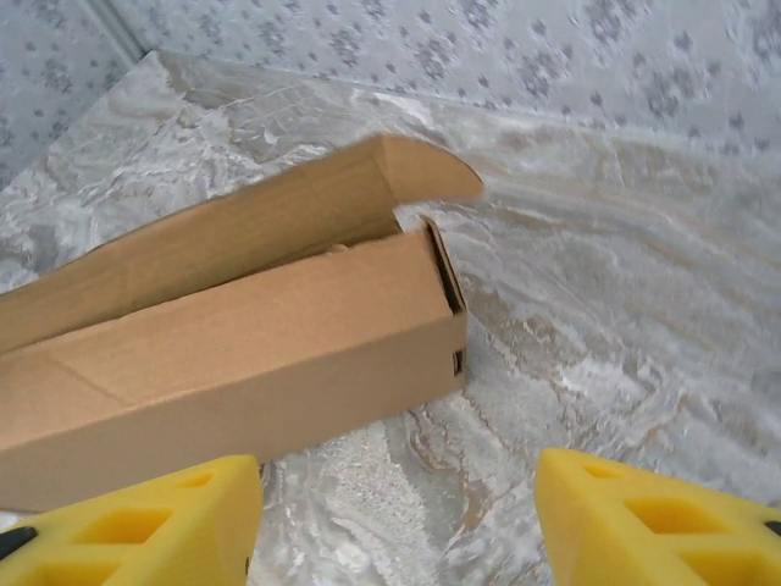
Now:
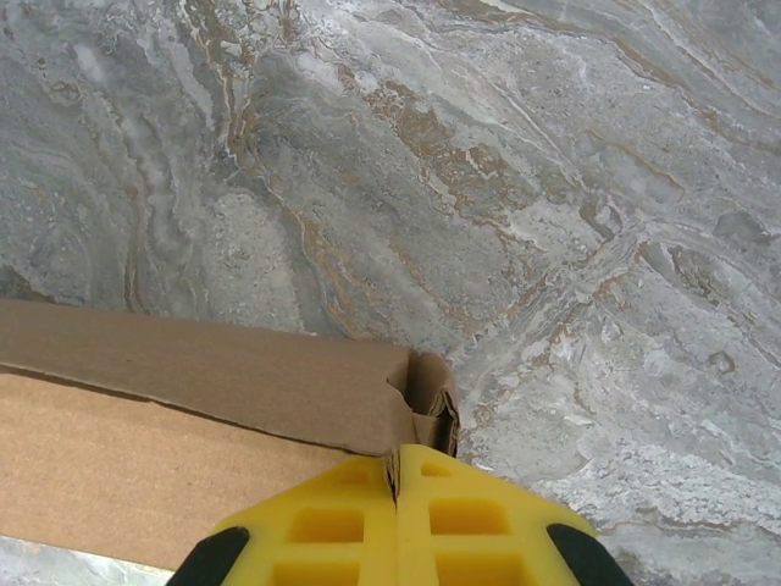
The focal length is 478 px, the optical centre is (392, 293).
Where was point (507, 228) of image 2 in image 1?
[559, 382]
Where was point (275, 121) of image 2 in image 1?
hidden
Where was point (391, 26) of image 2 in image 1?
[464, 234]
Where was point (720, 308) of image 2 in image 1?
[771, 457]
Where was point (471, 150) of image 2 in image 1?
[527, 320]
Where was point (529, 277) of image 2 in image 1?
[581, 423]
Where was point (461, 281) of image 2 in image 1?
[522, 424]
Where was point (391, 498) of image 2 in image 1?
on the gripper
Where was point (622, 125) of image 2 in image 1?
[653, 299]
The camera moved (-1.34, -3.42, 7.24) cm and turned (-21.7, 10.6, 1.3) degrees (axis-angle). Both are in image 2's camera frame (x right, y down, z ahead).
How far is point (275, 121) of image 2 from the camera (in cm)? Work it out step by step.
Match in image 1: hidden, so can't triangulate
Depth ≈ 30.2 cm
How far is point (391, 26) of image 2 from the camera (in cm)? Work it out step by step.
Match in image 1: (464, 234)
Lens distortion: small
With the camera's turn undone = (464, 234) rotated by (21.7, -10.6, -1.3) degrees = (374, 31)
Parallax in x = 374 - 391 = -17 px
Pixels from centre = 374 - 392 = -18 px
Depth = (focal length * move right - pixels from centre * move ahead) / parallax = (478 * (-1.34) - (-18) * 7.24) / (-17) = (-640.52 - (-130.32)) / (-17) = -510.2 / (-17) = 30.0 cm
